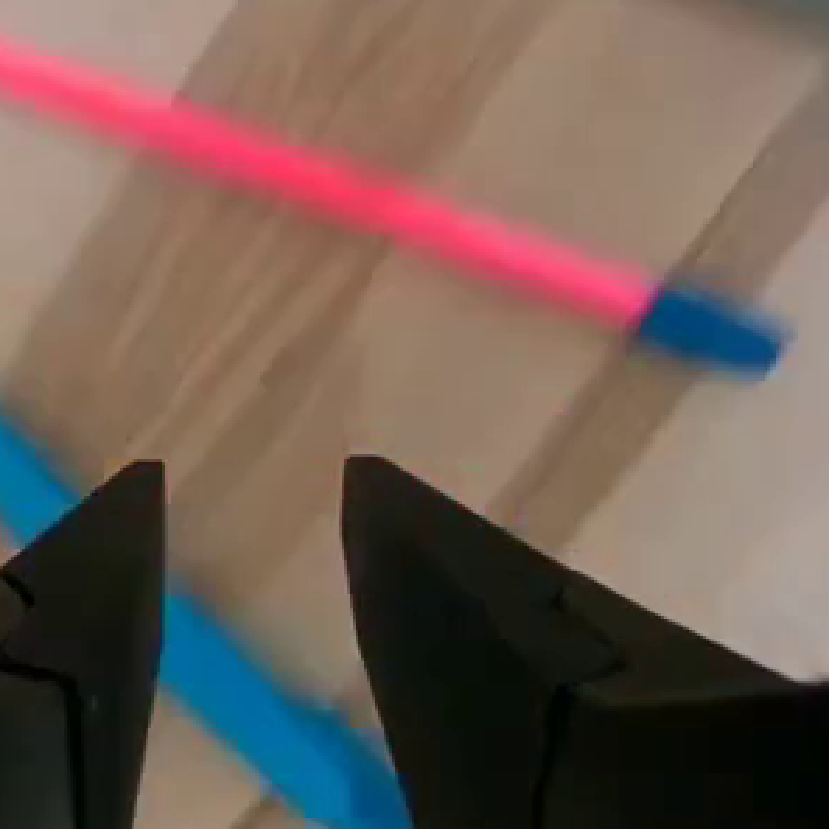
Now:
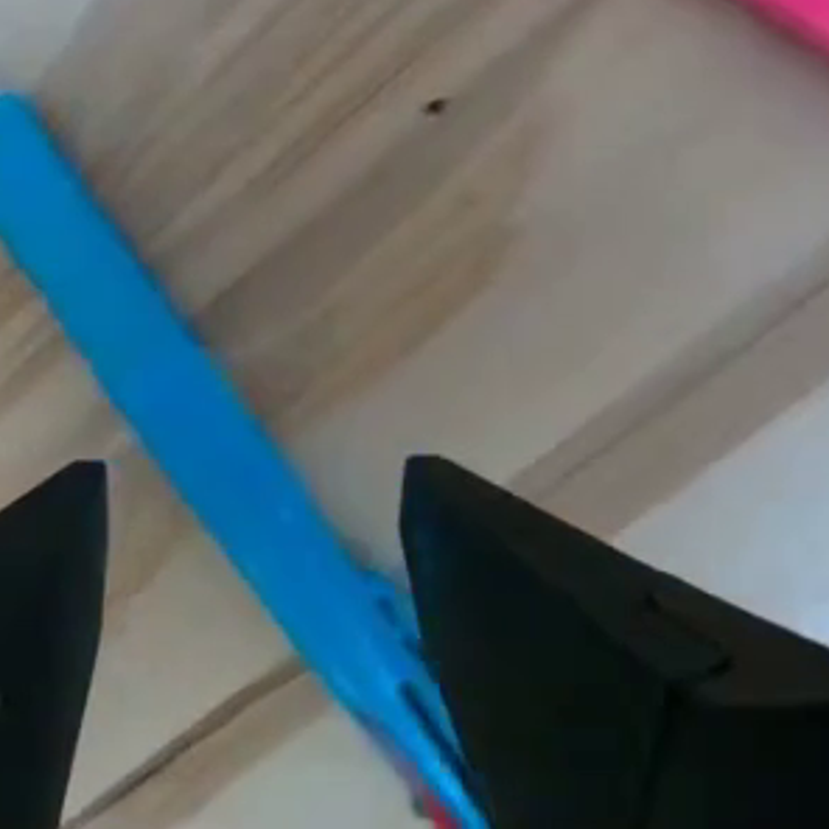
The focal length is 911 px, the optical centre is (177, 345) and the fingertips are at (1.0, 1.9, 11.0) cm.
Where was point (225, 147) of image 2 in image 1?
[133, 420]
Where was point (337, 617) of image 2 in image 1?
[292, 751]
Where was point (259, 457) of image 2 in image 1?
[205, 641]
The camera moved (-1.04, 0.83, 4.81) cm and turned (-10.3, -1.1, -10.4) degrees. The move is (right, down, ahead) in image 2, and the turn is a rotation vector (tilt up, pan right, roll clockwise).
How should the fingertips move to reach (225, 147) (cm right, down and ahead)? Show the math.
In image 1: (133, 420)
Lens distortion: small
Without the rotation = (133, 420) rotated by (10.3, 1.1, 10.4) degrees = (152, 249)
Disparity in y = 249 - 147 = 102 px
Pixels from centre = 249 - 345 = -96 px
Depth = (focal length * move down - pixels from centre * move ahead) / disparity = (911 * 0.83 - (-96) * 4.81) / 102 = (756.13 - (-461.76)) / 102 = 1217.89 / 102 = 11.9 cm
Right of the camera = (x - centre x) * depth / focal length = (225 - 177) * 11.9 / 911 = 0.6 cm
Down from the camera = (y - centre y) * depth / focal length = (147 - 345) * 11.9 / 911 = -2.6 cm
From the fingertips = (right, down, depth) - fingertips = (0.6, -2.6, 11.9) - (1.0, 1.9, 11.0) = (-0.4, -4.5, 0.9) cm
If I closed now, would that point be between the fingertips? no
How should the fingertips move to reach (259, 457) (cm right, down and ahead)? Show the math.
In image 1: (205, 641)
Lens distortion: small
Without the rotation = (205, 641) rotated by (10.3, 1.1, 10.4) degrees = (184, 471)
Disparity in x = 184 - 259 = -75 px
Pixels from centre = 184 - 177 = 7 px
Depth = (focal length * move right - pixels from centre * move ahead) / disparity = (911 * (-1.04) - 7 * 4.81) / (-75) = (-947.44 - 33.67) / (-75) = -981.11 / (-75) = 13.1 cm
Right of the camera = (x - centre x) * depth / focal length = (259 - 177) * 13.1 / 911 = 1.2 cm
Down from the camera = (y - centre y) * depth / focal length = (457 - 345) * 13.1 / 911 = 1.6 cm
From the fingertips = (right, down, depth) - fingertips = (1.2, 1.6, 13.1) - (1.0, 1.9, 11.0) = (0.2, -0.3, 2.1) cm
If I closed now, would that point be between the fingertips? no
